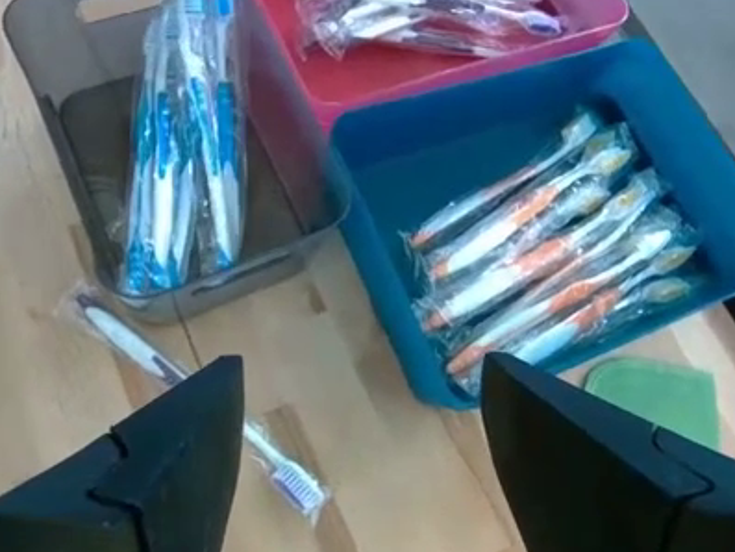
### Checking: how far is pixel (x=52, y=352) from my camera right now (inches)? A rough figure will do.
13

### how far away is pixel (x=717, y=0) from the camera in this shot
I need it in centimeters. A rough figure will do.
190

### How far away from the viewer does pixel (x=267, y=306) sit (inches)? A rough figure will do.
15

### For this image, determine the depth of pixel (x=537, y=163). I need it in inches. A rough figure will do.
18

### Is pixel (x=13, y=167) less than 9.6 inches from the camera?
No

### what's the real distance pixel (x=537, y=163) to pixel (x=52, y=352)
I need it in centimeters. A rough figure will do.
35

